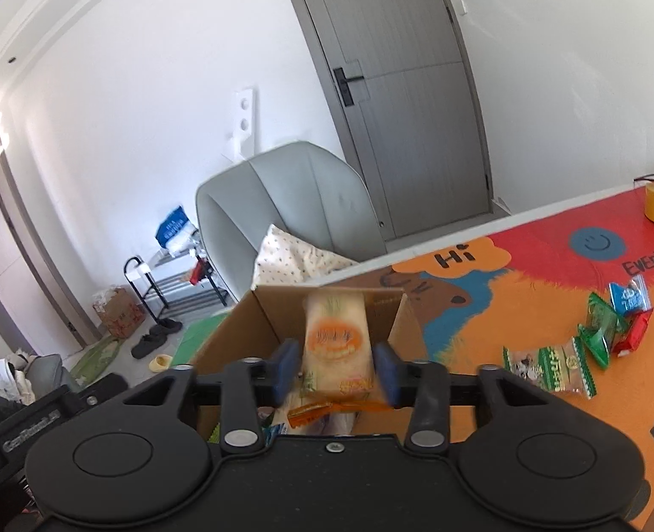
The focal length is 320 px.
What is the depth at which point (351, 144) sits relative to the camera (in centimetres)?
167.5

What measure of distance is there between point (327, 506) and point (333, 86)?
1780 mm

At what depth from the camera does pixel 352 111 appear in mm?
1583

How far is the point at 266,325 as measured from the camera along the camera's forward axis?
31.0 centimetres

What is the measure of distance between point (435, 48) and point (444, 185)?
0.837m

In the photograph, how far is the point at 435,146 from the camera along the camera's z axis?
1676mm

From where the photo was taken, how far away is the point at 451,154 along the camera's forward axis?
169.8 cm

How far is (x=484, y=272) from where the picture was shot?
36.0cm

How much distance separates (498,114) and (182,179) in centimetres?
183.6

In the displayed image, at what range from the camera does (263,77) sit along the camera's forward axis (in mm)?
1476

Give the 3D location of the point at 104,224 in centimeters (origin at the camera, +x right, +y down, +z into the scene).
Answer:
(-159.9, -30.1, 186.3)

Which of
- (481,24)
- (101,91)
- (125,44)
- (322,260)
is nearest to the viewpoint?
(322,260)

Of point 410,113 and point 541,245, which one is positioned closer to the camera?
point 541,245

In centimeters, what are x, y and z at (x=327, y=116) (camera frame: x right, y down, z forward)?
(0.1, -81.3, 159.4)

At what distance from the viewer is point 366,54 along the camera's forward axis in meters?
1.422

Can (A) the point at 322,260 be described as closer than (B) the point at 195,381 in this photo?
No

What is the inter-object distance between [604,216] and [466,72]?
153.9 cm

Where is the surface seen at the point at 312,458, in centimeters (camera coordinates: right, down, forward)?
(-0.3, 3.6, 5.2)

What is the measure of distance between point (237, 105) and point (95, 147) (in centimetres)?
105.8

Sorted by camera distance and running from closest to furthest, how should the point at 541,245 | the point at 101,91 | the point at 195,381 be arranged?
the point at 195,381
the point at 541,245
the point at 101,91

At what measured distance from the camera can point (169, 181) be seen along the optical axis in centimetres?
174.4

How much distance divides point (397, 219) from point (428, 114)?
26.15 inches

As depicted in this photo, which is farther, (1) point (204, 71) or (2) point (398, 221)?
(2) point (398, 221)
